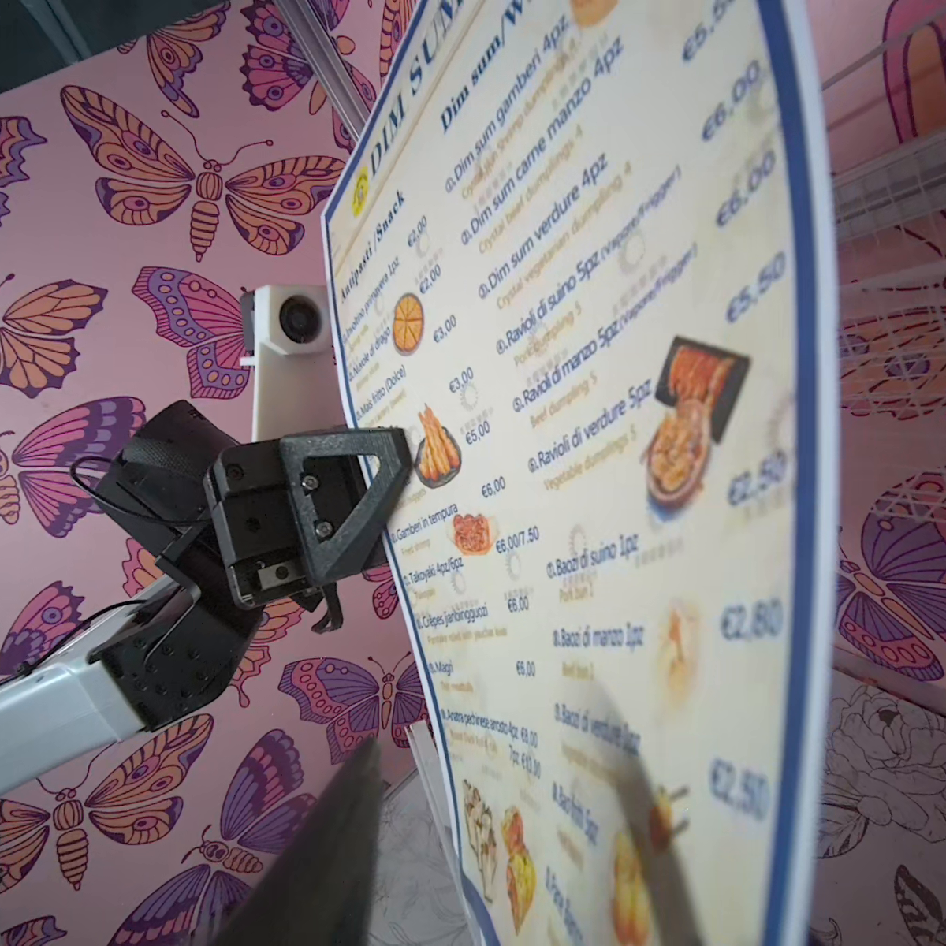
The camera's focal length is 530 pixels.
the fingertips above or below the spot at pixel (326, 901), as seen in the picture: above
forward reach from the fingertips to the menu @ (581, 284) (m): 0.060
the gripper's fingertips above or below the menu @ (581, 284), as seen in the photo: below
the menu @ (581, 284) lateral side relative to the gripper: right
